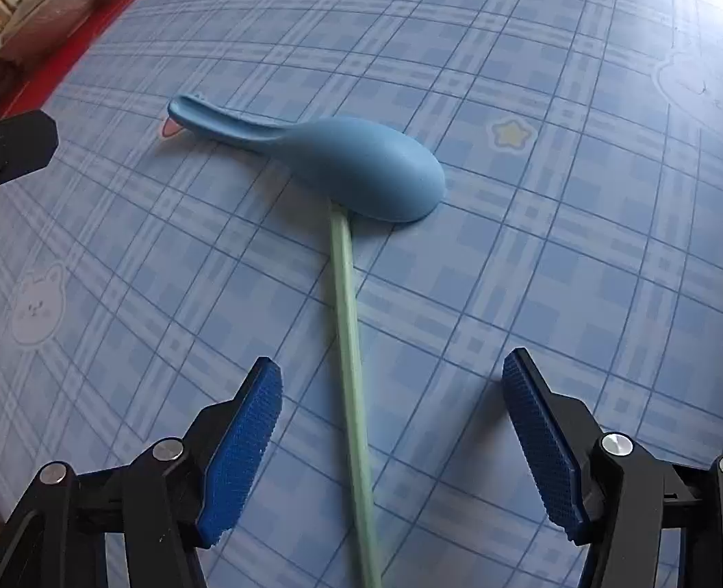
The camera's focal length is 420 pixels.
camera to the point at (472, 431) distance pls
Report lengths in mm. 119 millimeters
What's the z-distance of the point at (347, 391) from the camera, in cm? 13.0 centimeters
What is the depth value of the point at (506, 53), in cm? 16.1 centimeters
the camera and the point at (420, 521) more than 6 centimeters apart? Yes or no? Yes
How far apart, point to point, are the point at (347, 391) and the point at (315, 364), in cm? 1.6 centimeters
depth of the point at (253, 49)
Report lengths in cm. 21.0 centimeters
